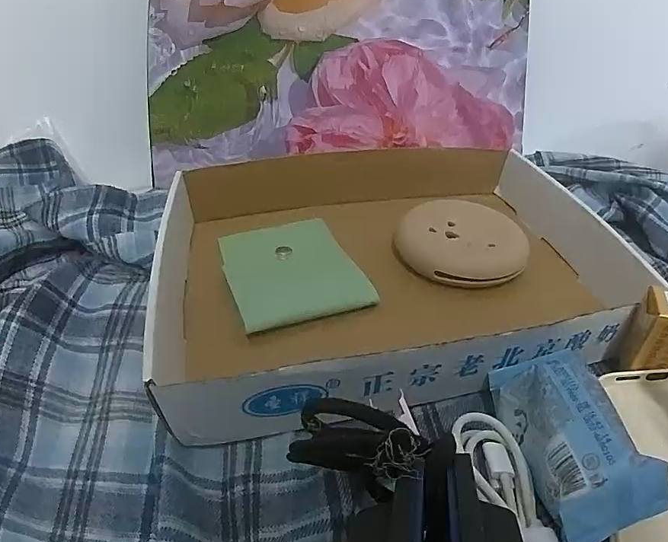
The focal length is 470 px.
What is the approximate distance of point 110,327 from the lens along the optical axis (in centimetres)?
23.9

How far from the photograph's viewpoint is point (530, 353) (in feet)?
0.59

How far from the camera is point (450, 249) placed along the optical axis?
26.0 centimetres

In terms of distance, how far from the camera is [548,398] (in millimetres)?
148

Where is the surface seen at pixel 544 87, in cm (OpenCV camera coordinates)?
(20.0, -19.3, 41.3)

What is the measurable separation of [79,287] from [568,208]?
31.0cm

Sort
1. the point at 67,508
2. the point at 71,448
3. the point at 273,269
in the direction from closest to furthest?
the point at 67,508, the point at 71,448, the point at 273,269

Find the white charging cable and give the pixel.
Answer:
[495,456]

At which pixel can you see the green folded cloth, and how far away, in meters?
(297, 282), 0.247 meters

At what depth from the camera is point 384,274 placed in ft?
0.86

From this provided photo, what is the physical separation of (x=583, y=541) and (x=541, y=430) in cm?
4.1

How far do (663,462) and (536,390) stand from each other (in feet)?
0.18

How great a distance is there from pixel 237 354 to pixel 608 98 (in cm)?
45.9

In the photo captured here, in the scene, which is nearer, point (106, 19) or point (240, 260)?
point (240, 260)

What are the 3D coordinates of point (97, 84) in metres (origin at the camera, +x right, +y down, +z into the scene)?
(-0.222, -0.175, 0.365)

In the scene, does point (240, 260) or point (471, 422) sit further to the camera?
point (240, 260)

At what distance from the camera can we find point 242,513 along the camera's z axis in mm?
148

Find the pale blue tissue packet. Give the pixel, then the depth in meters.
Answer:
[575, 441], 0.127 meters

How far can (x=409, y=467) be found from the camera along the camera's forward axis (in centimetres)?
10.9

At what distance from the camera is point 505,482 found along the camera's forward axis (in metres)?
0.14
